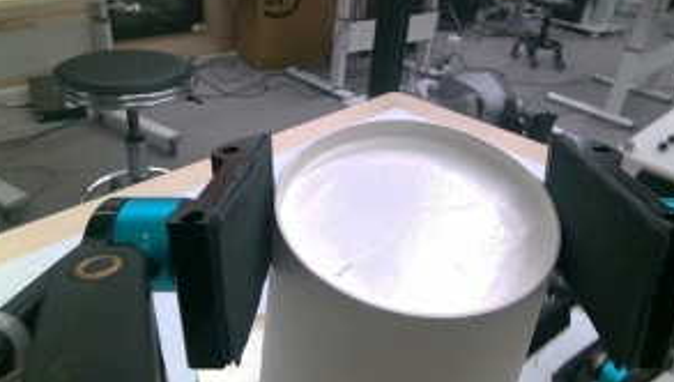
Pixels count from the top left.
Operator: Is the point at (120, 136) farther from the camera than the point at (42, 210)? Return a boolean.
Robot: True
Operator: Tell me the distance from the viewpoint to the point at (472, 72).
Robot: 2.31 m.
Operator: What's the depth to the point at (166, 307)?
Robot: 0.42 m.
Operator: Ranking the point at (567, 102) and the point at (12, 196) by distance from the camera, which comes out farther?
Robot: The point at (567, 102).
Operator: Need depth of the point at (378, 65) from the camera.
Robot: 1.63 m.
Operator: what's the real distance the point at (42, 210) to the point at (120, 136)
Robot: 0.54 m.
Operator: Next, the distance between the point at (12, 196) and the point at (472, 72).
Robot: 1.87 m.
